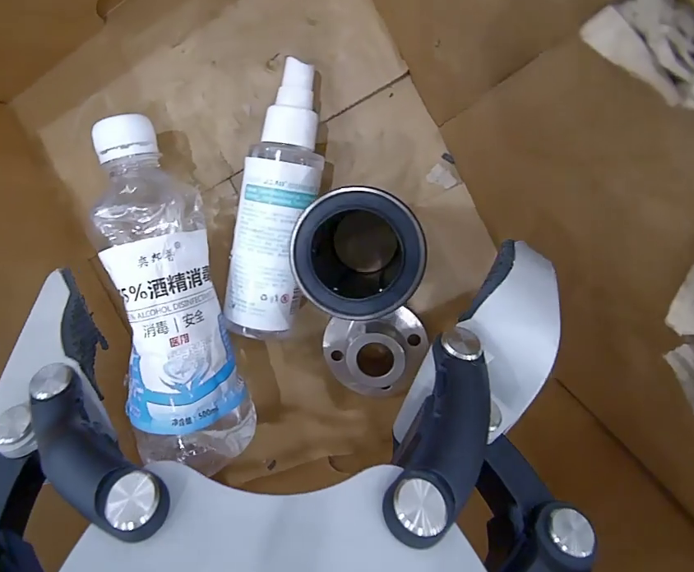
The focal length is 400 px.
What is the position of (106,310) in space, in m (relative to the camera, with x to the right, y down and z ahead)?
(-0.158, 0.018, 0.243)

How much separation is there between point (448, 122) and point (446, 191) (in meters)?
0.04

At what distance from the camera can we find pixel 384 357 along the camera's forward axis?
22.8 centimetres

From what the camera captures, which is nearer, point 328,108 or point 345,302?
point 345,302

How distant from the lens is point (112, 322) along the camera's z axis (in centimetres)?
24.5

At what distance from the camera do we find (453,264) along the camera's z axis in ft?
0.75

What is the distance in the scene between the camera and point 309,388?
251 mm

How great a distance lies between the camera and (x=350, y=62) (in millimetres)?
203

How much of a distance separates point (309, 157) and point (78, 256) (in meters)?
0.16

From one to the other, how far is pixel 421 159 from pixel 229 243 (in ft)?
0.39

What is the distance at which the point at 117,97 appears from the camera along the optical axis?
21.1 cm

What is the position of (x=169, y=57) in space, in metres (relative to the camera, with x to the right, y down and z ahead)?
(-0.104, -0.132, 0.205)

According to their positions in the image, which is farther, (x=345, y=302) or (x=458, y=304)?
(x=458, y=304)

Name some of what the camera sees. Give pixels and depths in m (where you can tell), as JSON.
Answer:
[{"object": "small spray bottle", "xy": [277, 198], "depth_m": 0.188}, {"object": "metal fitting", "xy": [359, 260], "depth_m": 0.219}, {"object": "clear bottle", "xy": [167, 304]}]

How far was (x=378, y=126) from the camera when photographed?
0.21 meters

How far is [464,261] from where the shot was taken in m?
0.23

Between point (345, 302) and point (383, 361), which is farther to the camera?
point (383, 361)

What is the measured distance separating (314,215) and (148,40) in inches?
6.31
